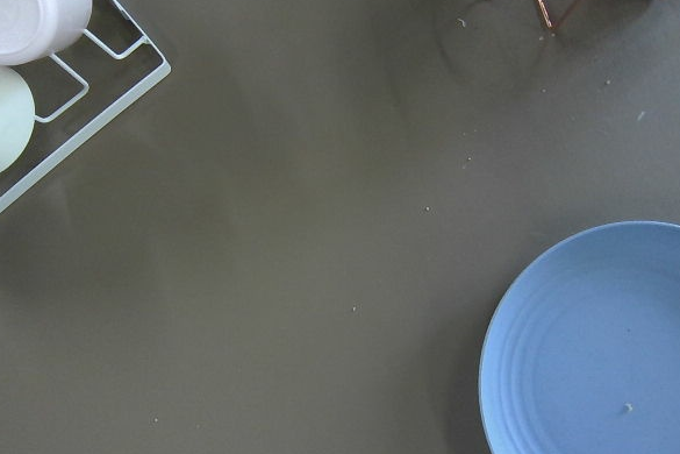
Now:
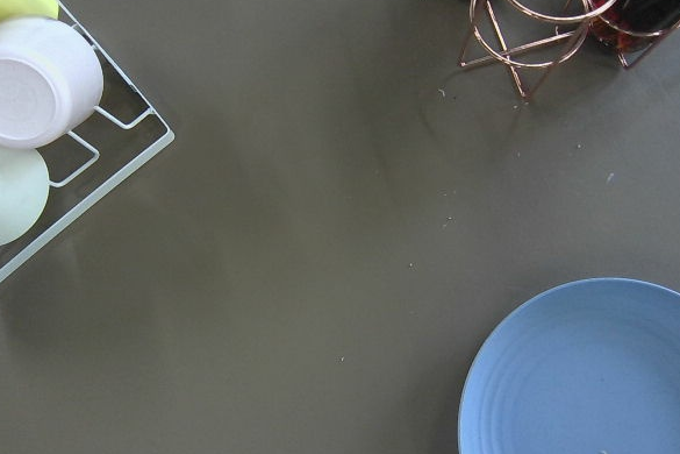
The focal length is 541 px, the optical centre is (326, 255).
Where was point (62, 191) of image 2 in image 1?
[49, 127]
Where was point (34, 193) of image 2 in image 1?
[17, 123]
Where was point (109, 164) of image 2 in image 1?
[100, 99]
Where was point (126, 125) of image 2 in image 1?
[117, 54]
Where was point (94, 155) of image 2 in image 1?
[84, 87]
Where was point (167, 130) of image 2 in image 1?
[163, 62]
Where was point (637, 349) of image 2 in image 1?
[666, 298]
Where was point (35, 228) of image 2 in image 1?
[19, 167]
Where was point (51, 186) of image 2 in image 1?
[37, 121]
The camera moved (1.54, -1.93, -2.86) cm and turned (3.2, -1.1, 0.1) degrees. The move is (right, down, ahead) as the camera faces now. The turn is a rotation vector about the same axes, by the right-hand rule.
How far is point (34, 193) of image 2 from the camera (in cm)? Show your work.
In image 1: (17, 123)
Lens distortion: small
With the camera's turn undone = (17, 123) rotated by (-3.2, 1.1, -0.1) degrees = (34, 156)
Shift in y = 156 - 193 = -37 px
Pixels from centre = 156 - 255 = -99 px
Depth = (focal length * move down - pixels from centre * move ahead) / shift = (541 * (-1.93) - (-99) * (-2.86)) / (-37) = (-1044.13 - 283.14) / (-37) = -1327.27 / (-37) = 35.9 cm
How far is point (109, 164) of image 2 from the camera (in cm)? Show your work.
In image 1: (100, 99)
Lens distortion: small
With the camera's turn undone = (100, 99) rotated by (-3.2, 1.1, -0.1) degrees = (115, 133)
Shift in y = 133 - 164 = -31 px
Pixels from centre = 133 - 255 = -122 px
Depth = (focal length * move down - pixels from centre * move ahead) / shift = (541 * (-1.93) - (-122) * (-2.86)) / (-31) = (-1044.13 - 348.92) / (-31) = -1393.05 / (-31) = 44.9 cm
